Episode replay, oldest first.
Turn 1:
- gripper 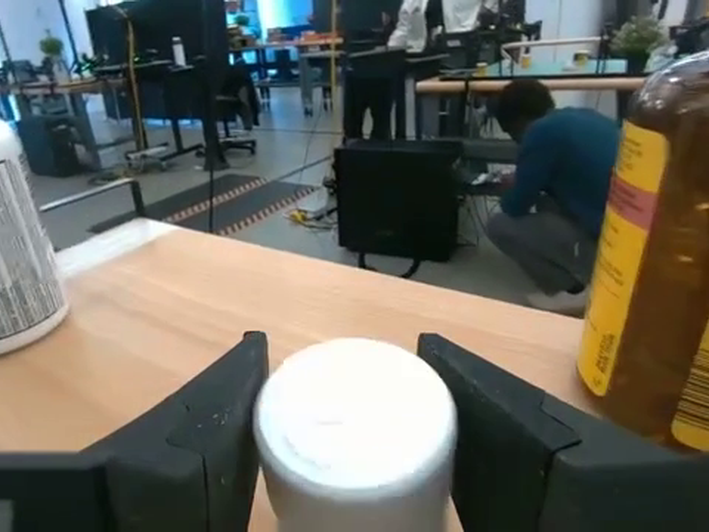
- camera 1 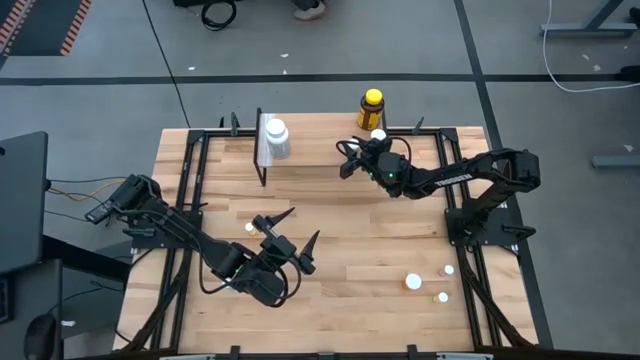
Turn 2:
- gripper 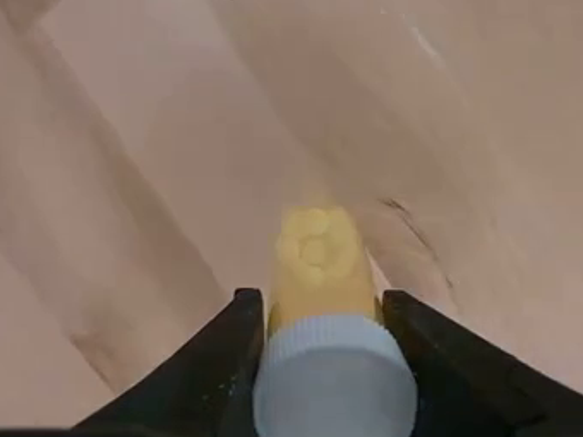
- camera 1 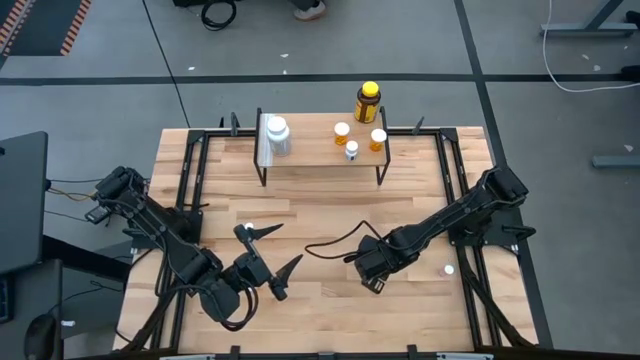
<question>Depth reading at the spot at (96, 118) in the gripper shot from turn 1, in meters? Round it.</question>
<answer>The camera is separated from the spot at (96, 118) in the gripper shot from turn 1 by 4.3 m.</answer>
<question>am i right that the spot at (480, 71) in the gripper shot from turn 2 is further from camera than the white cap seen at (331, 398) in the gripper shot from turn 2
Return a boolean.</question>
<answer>true</answer>
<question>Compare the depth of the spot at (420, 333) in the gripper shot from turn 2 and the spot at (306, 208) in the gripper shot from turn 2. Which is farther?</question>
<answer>Comparing how far the spot at (420, 333) in the gripper shot from turn 2 and the spot at (306, 208) in the gripper shot from turn 2 are from the camera, the farther is the spot at (306, 208) in the gripper shot from turn 2.</answer>
